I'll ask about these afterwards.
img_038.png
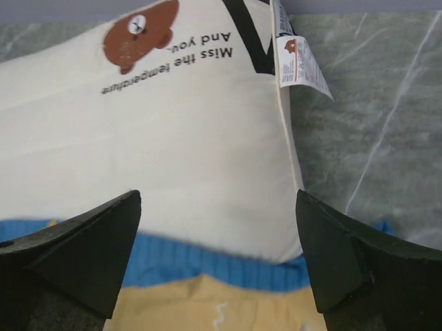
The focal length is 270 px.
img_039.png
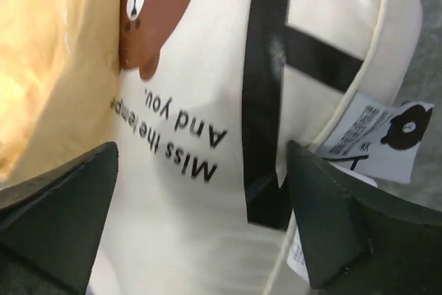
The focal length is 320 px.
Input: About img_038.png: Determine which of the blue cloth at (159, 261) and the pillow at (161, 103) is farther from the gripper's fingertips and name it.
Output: pillow
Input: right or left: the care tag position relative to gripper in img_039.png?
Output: right
